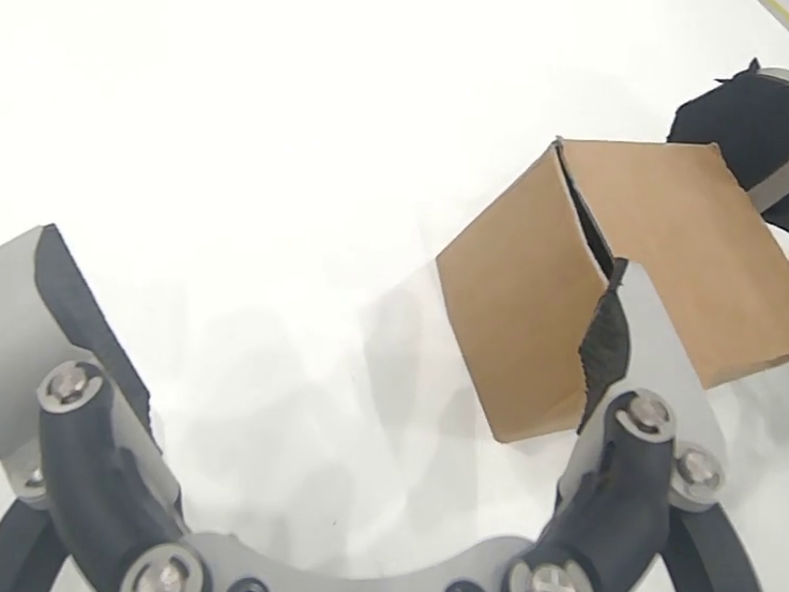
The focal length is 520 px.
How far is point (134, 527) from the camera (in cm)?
6.5
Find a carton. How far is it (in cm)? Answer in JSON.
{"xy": [670, 272], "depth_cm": 14.5}
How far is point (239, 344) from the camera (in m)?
0.18
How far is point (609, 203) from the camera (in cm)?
15.2
